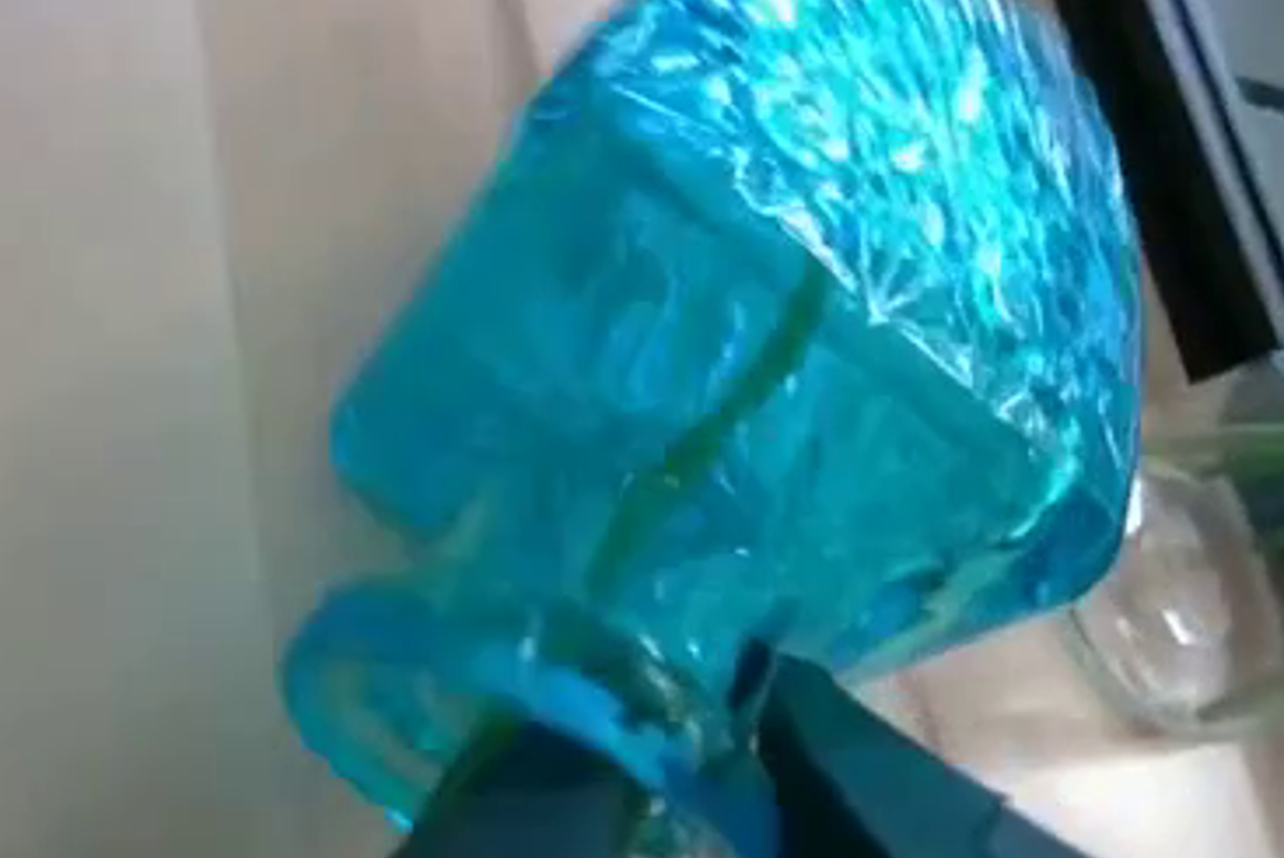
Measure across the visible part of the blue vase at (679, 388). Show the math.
Physical size ~ 6.0 cm
Edges: (472, 207), (962, 636)
Size in the image = sqrt((962 - 472)**2 + (636 - 207)**2) = 651 px
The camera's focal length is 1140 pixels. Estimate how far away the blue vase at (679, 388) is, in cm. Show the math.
Distance from the camera = focal length * physical size / size in the image = 1140 * 6.0 / 651 = 10.5 cm
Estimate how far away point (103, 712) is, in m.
0.12
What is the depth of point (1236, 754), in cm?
19.7
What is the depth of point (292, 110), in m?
0.15
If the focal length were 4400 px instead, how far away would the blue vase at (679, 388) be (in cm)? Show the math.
Distance from the camera = focal length * physical size / size in the image = 4400 * 6.0 / 651 = 40.6 cm
